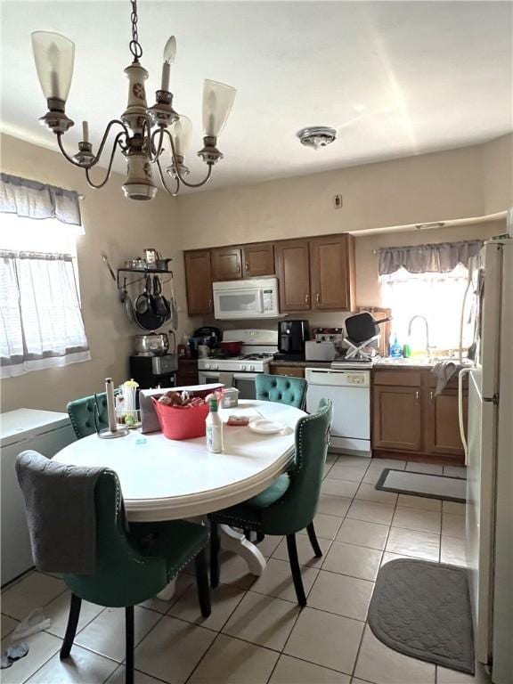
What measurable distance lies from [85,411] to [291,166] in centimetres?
274

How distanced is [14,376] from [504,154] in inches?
155

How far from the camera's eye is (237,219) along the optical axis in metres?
4.24

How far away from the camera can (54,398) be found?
10.0ft

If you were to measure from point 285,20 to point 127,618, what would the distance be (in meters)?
2.52

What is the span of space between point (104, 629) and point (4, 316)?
1.95 metres

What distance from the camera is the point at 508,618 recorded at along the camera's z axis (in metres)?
1.49

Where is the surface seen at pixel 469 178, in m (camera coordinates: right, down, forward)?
(1.77, -1.35, 3.31)

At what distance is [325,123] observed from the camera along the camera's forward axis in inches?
109

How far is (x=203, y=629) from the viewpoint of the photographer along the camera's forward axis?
182 cm

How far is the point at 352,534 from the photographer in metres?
2.53

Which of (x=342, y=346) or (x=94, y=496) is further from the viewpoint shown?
(x=342, y=346)

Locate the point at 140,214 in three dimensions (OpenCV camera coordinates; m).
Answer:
(-1.14, -1.26, 3.94)

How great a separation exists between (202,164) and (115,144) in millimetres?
2184

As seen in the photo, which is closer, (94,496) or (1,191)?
(94,496)

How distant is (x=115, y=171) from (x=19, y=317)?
166cm

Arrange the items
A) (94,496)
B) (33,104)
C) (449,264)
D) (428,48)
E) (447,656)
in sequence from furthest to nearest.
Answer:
(449,264) > (33,104) > (428,48) > (447,656) > (94,496)

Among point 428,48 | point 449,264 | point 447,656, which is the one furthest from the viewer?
point 449,264

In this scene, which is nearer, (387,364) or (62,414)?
(62,414)

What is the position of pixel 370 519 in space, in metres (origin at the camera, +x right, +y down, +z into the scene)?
(0.77, 1.19, 2.69)

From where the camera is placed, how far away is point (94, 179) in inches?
135

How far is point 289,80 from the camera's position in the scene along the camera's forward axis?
86.4 inches

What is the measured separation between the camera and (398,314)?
4020 mm
